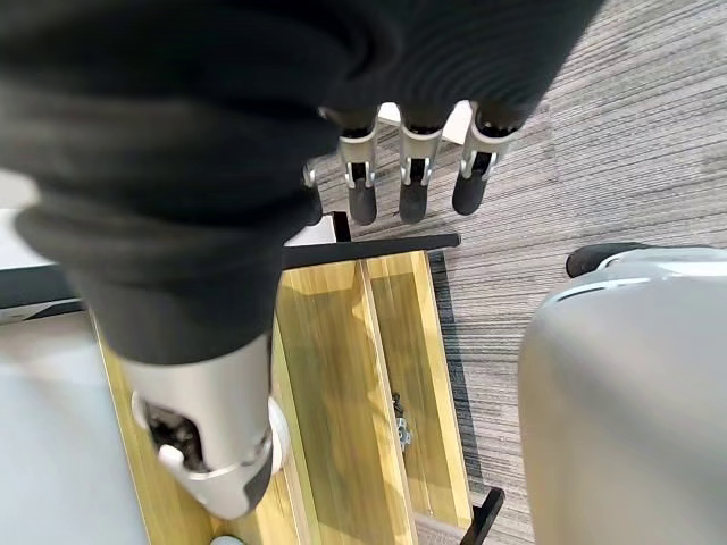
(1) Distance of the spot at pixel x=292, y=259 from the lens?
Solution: 36.6 centimetres
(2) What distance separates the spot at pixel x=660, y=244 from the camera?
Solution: 49.2 centimetres
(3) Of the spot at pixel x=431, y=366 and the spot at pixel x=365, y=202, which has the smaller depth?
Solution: The spot at pixel x=365, y=202
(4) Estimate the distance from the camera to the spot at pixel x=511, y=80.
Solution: 7.2 centimetres
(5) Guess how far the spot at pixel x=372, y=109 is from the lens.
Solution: 12.0 centimetres
